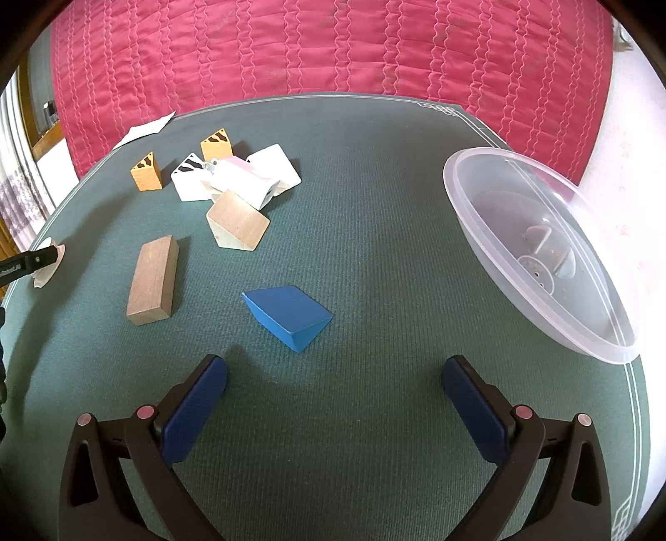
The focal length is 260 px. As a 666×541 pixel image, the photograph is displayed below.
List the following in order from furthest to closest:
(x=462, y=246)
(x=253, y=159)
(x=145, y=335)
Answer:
(x=253, y=159) → (x=462, y=246) → (x=145, y=335)

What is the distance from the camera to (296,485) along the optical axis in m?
0.081

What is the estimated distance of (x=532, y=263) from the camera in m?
0.151

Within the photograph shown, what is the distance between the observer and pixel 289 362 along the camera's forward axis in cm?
11.5

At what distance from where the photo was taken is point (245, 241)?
0.503ft

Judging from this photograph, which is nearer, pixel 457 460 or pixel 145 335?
pixel 457 460

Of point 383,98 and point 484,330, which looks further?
point 383,98

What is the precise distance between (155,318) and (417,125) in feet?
1.240

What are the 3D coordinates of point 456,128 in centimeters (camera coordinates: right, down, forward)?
(19.2, -23.9, 31.6)

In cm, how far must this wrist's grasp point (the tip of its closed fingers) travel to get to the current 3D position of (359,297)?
3.2

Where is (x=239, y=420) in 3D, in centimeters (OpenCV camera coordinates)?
(-4.2, 6.2, 9.7)

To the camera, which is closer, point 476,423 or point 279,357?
point 476,423

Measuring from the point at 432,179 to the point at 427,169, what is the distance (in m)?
0.020

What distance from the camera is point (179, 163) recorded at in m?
0.246

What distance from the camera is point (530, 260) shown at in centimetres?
15.3

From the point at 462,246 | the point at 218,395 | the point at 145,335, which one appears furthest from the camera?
the point at 462,246

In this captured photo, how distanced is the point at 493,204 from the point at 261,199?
19.1cm

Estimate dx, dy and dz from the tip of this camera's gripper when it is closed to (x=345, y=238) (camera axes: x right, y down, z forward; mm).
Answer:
(7, -64, 33)

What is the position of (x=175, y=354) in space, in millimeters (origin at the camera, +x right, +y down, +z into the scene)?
(-84, 39, 114)

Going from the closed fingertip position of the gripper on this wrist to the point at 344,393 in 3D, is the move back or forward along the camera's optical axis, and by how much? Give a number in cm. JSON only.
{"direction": "back", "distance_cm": 2.3}

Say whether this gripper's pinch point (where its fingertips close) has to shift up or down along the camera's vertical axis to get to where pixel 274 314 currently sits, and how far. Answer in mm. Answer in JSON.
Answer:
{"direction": "up", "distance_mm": 22}

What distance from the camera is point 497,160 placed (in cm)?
19.4

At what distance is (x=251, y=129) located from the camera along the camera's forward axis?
0.291m

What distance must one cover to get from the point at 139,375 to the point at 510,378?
0.200 m

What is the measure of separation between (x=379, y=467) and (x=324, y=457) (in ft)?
0.077

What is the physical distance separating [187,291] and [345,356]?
0.330 ft

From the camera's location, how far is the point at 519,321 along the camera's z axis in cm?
12.5
